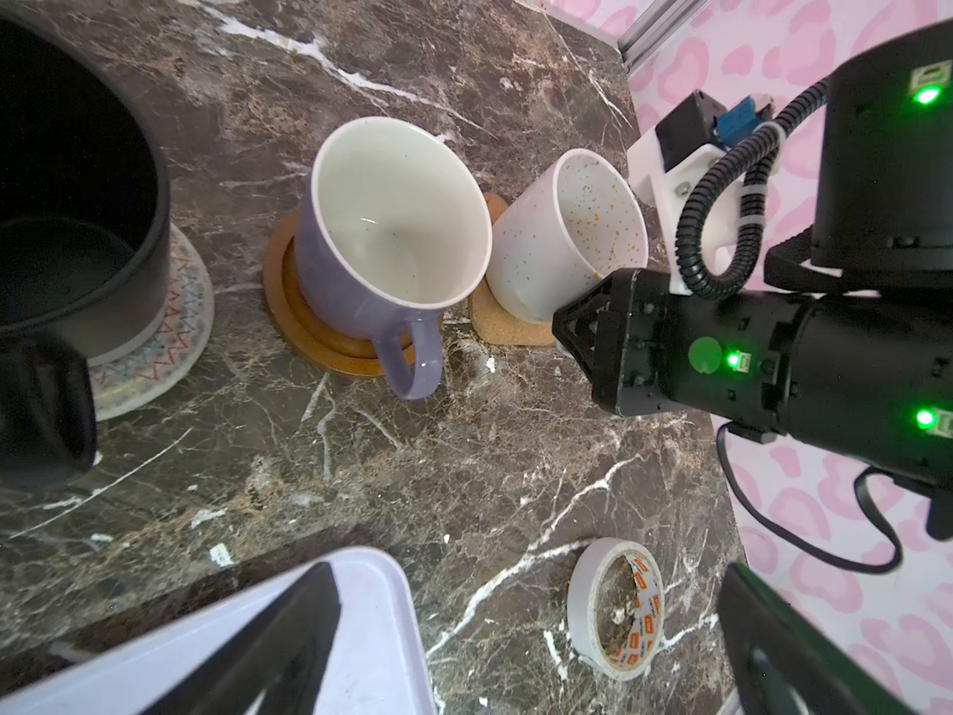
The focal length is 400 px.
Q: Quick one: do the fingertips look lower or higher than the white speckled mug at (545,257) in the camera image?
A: In the camera image, the fingertips appear lower than the white speckled mug at (545,257).
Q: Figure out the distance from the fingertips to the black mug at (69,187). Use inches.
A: The fingertips are 9.1 in from the black mug at (69,187).
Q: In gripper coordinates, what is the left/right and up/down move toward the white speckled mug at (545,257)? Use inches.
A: The sideways and vertical offset from the gripper's axis to the white speckled mug at (545,257) is 0.6 in right and 1.1 in up.
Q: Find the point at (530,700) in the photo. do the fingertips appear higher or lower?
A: In the photo, the fingertips appear higher than the point at (530,700).
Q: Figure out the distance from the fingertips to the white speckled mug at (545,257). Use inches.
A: The fingertips are 7.5 in from the white speckled mug at (545,257).
